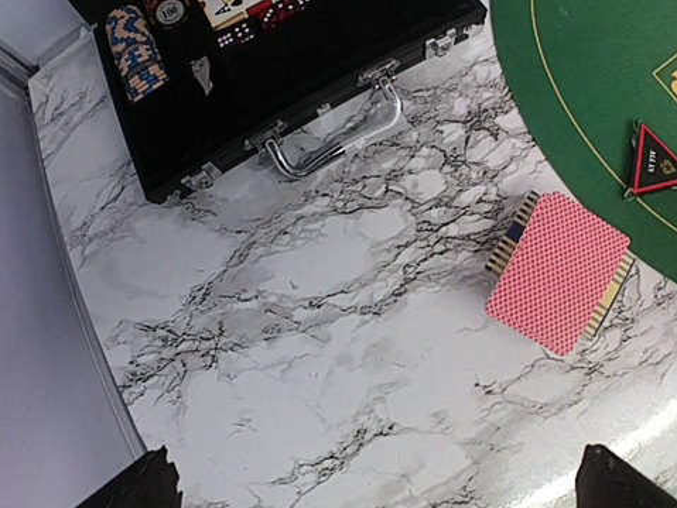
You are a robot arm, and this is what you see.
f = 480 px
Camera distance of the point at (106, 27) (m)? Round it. Roughly 0.37 m from the viewpoint.
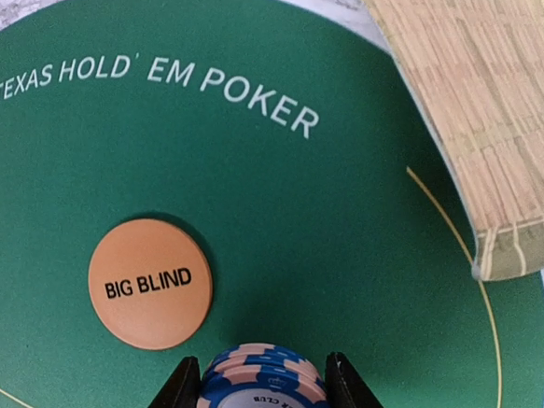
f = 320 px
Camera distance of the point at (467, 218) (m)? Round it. Roughly 0.11 m from the viewpoint.
